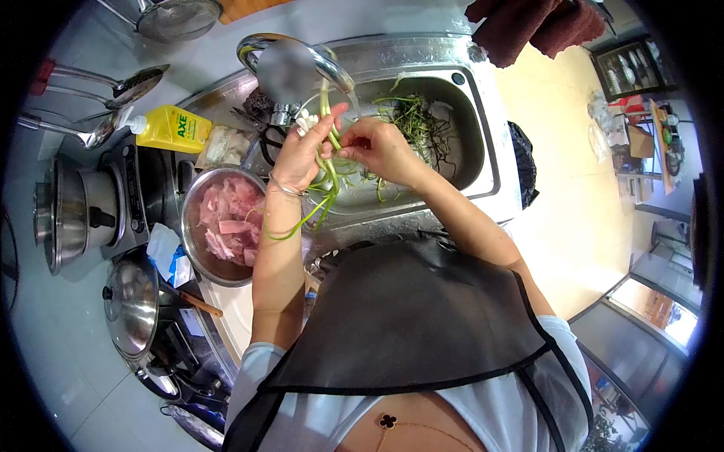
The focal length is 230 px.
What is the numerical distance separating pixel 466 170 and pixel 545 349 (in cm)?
54.7

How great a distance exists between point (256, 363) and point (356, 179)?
53.9cm

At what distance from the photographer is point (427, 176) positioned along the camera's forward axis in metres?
0.264

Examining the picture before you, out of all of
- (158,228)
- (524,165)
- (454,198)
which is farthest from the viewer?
(524,165)

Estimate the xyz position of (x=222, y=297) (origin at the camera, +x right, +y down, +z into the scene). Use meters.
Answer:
(-0.432, 0.212, 0.646)

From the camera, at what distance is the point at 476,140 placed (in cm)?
50.5

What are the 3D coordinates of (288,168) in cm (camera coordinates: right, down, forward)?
(-8.4, -8.0, 27.7)

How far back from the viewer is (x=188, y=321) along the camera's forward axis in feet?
1.824

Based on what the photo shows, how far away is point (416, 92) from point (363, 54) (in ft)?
0.686

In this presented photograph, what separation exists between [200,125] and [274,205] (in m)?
0.359

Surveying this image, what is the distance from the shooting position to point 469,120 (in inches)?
19.59

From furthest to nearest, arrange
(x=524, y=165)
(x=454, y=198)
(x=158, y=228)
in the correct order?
1. (x=524, y=165)
2. (x=158, y=228)
3. (x=454, y=198)

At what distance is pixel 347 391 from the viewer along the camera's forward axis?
16.0 centimetres

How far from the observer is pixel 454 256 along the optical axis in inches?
11.89

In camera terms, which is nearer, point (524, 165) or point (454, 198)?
point (454, 198)

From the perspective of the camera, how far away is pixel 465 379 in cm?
14.3

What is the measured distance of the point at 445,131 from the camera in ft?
2.011

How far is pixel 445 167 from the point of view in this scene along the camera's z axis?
2.078 feet

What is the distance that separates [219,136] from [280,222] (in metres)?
0.339

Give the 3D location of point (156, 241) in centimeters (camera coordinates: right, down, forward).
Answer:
(-53.5, 2.6, 45.2)

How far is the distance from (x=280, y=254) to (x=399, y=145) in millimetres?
209
